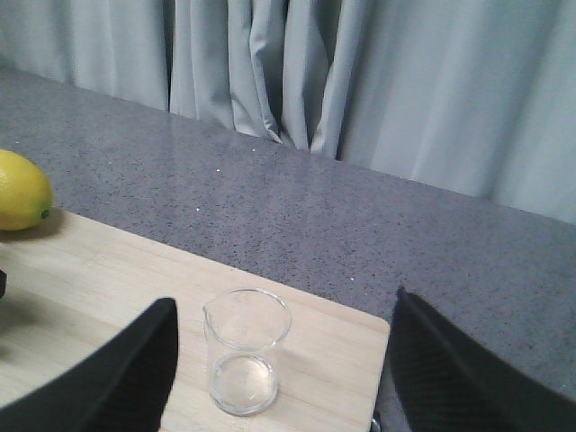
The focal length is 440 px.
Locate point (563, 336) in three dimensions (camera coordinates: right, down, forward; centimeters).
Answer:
(23.9, 11.3, 39.0)

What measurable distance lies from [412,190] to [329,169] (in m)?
0.12

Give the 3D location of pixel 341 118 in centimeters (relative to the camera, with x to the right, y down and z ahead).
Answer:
(7.2, -12.6, 62.8)

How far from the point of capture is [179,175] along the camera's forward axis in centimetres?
54.7

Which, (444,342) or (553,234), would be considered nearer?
(444,342)

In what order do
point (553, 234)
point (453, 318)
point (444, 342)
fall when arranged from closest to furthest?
point (444, 342)
point (453, 318)
point (553, 234)

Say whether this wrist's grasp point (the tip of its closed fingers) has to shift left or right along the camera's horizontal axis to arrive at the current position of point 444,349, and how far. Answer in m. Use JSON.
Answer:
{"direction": "right", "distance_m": 0.029}

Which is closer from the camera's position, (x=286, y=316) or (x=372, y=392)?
(x=286, y=316)

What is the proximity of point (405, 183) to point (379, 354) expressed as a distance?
0.34 meters

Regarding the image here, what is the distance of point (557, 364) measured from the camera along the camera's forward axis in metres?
0.36

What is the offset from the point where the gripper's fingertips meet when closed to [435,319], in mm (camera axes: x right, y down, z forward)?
(31, -7, -20)

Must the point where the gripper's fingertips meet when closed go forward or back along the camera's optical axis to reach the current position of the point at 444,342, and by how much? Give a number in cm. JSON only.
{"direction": "back", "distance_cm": 2.9}

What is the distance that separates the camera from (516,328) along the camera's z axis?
391mm

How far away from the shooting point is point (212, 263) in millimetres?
383

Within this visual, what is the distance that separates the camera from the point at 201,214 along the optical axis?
478 mm

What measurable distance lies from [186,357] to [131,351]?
22.9 cm

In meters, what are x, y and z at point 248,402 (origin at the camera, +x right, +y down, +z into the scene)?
(-0.026, 0.121, 0.274)

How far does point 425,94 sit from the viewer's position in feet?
1.93

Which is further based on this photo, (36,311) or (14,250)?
(14,250)

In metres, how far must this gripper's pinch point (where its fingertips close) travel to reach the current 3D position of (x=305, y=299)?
0.25

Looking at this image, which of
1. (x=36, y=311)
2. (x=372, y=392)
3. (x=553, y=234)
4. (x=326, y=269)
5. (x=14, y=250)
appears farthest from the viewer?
(x=553, y=234)

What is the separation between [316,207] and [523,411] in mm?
461

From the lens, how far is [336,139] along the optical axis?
2.115 ft

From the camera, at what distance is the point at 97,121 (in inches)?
25.78

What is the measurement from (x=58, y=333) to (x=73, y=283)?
0.05 m

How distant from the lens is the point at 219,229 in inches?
18.09

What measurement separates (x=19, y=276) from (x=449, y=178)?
516 mm
